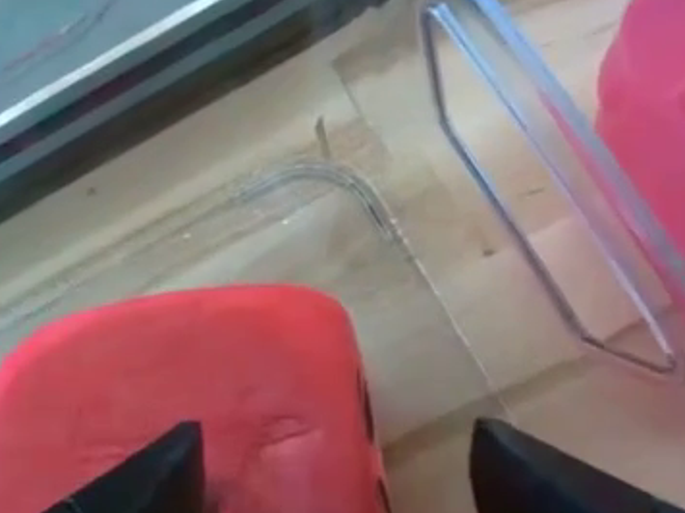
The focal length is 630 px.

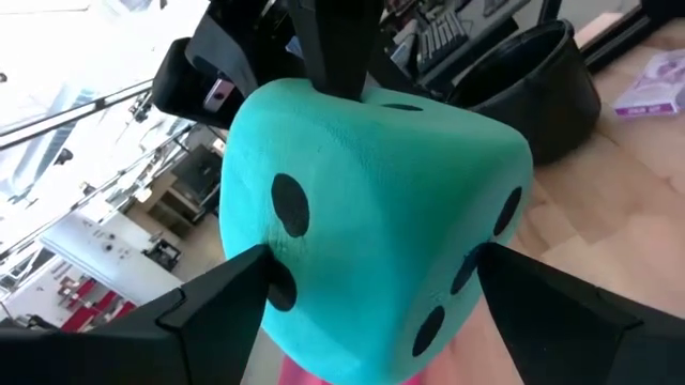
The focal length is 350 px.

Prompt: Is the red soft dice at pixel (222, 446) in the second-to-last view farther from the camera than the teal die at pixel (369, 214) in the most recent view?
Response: yes

